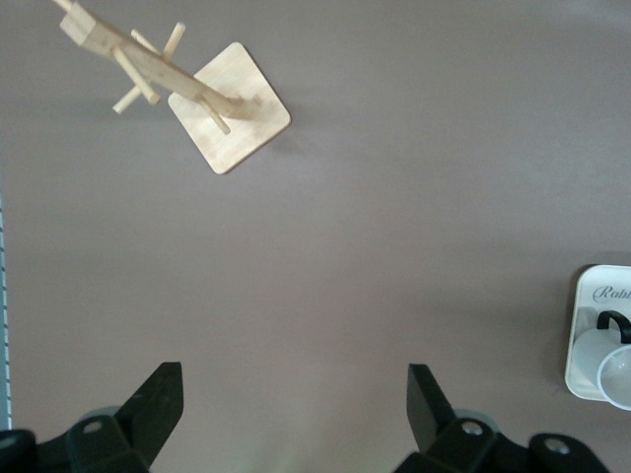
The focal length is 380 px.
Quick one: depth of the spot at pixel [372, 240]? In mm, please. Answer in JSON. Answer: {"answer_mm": 640}
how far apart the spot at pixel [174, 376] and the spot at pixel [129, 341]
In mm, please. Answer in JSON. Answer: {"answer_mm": 678}
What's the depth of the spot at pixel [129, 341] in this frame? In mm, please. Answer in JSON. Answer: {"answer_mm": 729}
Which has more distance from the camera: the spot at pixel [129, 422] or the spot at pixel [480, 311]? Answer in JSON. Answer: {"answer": "spot at pixel [480, 311]"}
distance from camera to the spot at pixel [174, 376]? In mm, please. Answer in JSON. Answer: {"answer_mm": 142}
